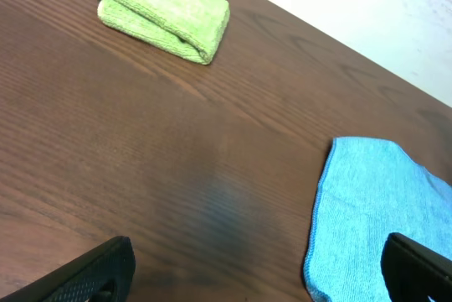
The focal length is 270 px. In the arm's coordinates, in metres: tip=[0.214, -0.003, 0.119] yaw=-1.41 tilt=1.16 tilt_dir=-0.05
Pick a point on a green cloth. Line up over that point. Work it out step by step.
Green cloth: pixel (181, 25)
Going straight down, the gripper lands: below the picture
Error right in the picture ~ -0.049 m
Error up in the picture ~ 0.274 m
Picture right, in the arm's axes = (cos(yaw), sin(yaw)) = (cos(-1.41), sin(-1.41)) = (0.160, -0.987)
Picture up, in the arm's axes = (-sin(yaw), cos(yaw)) = (0.987, 0.160)
Move = error right * picture right + error up * picture up = -0.049 * (0.160, -0.987) + 0.274 * (0.987, 0.160) = (0.263, 0.092) m
Target = tip + move = (0.214, -0.003) + (0.263, 0.092) = (0.477, 0.089) m
Distance to move = sqrt(0.263**2 + 0.092**2) = 0.279 m
Lined up already (within 0.02 m)? 0.279 >= 0.02, so no
